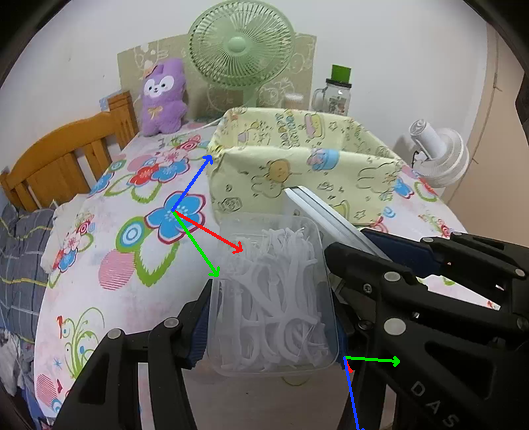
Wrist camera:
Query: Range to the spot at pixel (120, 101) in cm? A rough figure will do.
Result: 38
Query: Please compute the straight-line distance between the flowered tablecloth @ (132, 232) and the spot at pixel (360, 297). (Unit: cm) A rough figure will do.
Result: 26
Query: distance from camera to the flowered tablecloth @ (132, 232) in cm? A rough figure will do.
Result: 22
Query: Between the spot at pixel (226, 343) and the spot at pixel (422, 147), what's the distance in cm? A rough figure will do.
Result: 86
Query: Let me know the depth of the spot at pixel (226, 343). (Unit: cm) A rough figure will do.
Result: 8
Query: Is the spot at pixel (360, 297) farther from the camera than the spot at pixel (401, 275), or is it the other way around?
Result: spot at pixel (360, 297)
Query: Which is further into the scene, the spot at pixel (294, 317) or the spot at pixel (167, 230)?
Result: spot at pixel (167, 230)
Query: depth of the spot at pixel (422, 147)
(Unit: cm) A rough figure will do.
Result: 55
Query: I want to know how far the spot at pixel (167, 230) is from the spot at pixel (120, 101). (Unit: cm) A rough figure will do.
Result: 50
